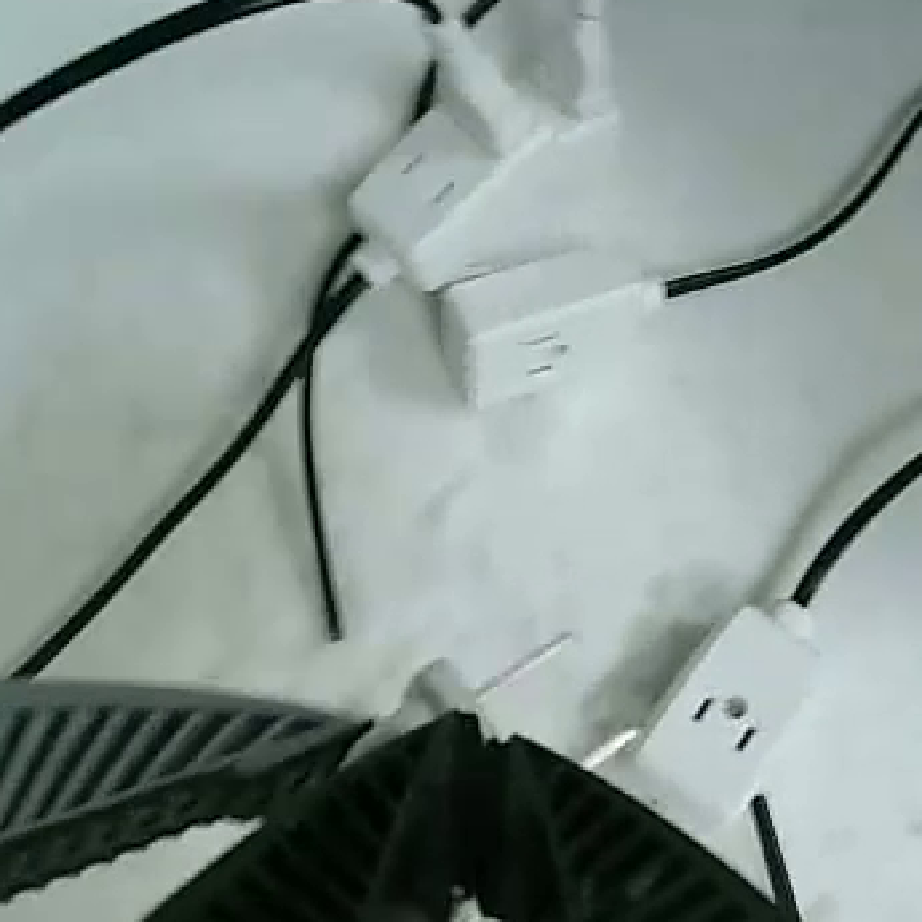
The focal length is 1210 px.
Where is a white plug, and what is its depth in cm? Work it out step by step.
Location: (554, 322)
Endpoints: (445, 352), (662, 294)
Span in the image = √((662 - 445)² + (352 - 294)²) = 225 px
True span ≈ 6.0 cm
Depth = focal length · true span / span in the image = 1210 · 6.0 / 225 = 32.3 cm
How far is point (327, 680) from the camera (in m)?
0.301
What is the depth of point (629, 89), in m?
0.356
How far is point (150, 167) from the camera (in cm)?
34.2
